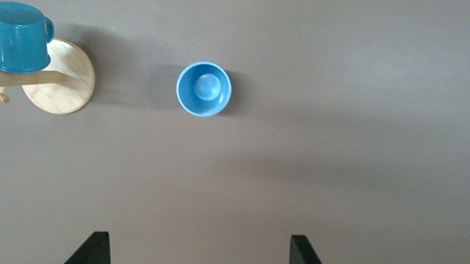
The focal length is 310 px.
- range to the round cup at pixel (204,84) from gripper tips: 16.1 inches
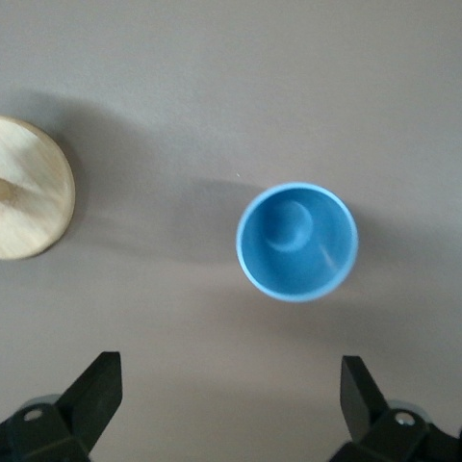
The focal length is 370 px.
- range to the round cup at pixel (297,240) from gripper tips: 8.0 inches
